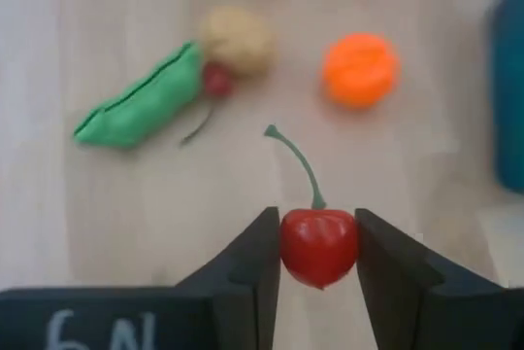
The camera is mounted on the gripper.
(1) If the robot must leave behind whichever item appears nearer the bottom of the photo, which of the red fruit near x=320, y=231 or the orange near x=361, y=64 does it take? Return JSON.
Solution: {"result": "the orange"}
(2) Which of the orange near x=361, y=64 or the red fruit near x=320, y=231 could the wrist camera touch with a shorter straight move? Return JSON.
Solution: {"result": "the red fruit"}
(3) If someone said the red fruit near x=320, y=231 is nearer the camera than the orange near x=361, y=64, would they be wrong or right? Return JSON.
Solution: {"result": "right"}
